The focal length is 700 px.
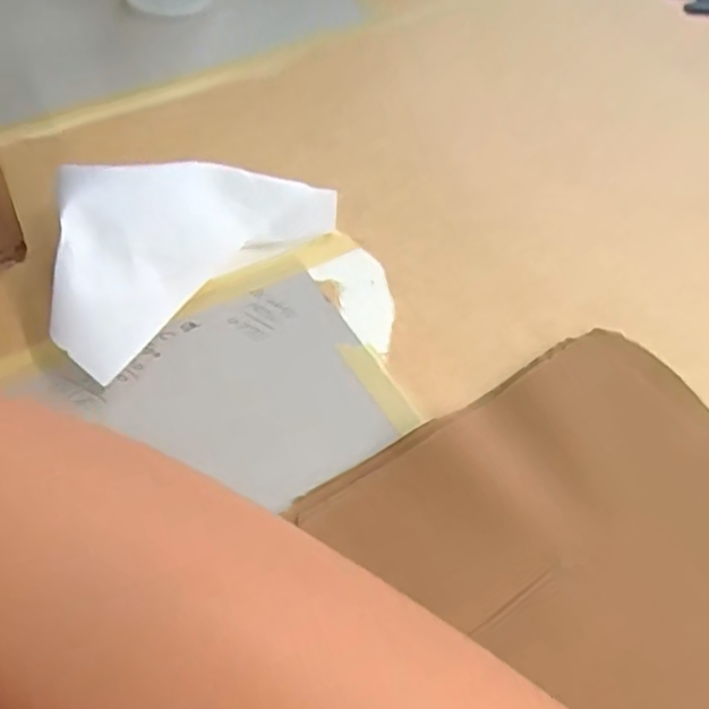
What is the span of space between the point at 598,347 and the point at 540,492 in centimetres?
9.6

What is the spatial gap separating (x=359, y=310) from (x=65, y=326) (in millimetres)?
146

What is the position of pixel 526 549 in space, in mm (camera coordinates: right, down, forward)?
(72, 82, 296)

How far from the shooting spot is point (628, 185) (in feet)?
1.419

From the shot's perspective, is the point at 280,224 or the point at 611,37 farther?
the point at 611,37

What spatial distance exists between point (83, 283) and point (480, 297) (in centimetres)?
20.3

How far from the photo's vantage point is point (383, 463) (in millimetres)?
318

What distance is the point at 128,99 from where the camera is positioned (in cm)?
43.1

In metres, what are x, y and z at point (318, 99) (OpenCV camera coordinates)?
(-0.024, -0.169, 0.465)

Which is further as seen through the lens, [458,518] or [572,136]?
[572,136]

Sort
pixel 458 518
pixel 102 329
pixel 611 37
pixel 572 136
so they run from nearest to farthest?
pixel 458 518, pixel 102 329, pixel 572 136, pixel 611 37

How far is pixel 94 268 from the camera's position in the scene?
334 mm

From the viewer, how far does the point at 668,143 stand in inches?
18.92

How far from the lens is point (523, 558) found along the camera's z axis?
29.4cm

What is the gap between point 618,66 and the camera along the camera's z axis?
0.502 meters

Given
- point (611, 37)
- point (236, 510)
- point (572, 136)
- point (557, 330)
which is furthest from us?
point (611, 37)

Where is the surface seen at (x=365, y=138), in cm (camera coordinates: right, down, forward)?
(0.7, -13.9, 45.3)

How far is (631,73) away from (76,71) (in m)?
0.438

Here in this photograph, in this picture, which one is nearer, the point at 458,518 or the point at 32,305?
the point at 458,518

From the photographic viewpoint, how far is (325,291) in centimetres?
38.0

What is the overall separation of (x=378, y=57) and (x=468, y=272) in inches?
6.85

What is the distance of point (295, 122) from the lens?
47.0 centimetres

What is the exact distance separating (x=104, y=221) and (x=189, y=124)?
0.154 metres
